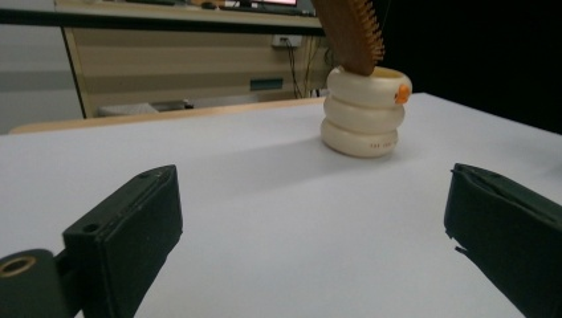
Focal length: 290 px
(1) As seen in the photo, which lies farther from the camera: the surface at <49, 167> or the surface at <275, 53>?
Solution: surface at <275, 53>
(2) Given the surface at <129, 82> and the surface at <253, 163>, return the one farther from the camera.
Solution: surface at <129, 82>
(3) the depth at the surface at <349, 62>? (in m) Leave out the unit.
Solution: 0.326
